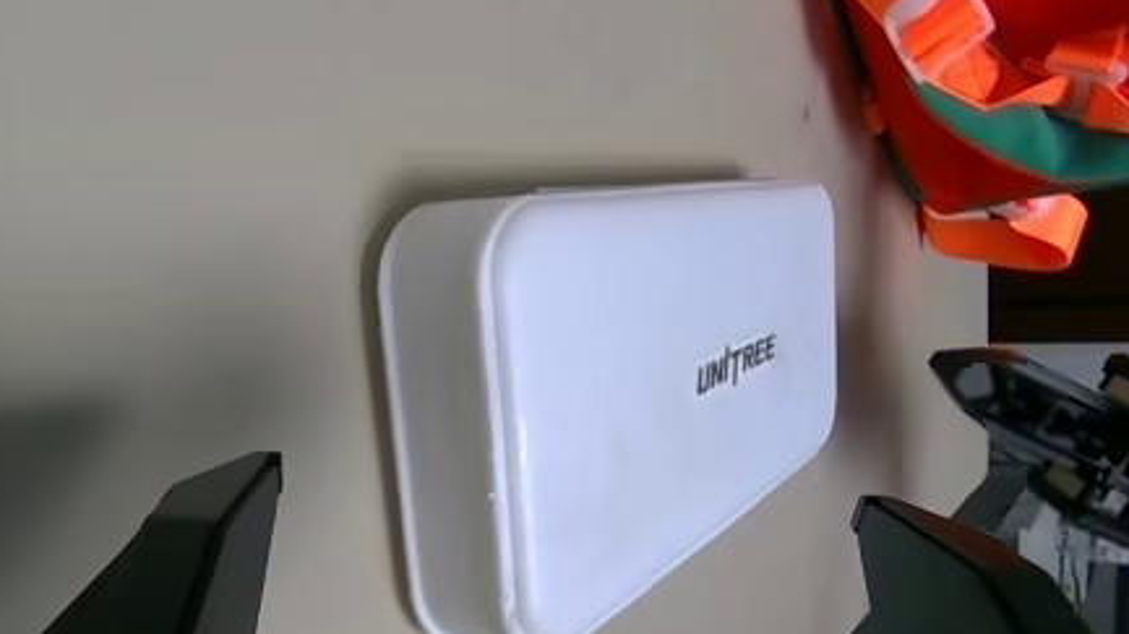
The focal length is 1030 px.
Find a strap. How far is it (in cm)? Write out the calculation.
Pixel: (1033, 236)
Opposite edges: (926, 233), (1080, 233)
Apparent size = 1080 - 926 = 154 px
True size: about 7.4 cm
Depth = focal length * true size / apparent size = 1030 * 7.4 / 154 = 49.5 cm
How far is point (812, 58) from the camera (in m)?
0.400
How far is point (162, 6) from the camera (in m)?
0.155
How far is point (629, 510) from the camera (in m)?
0.224
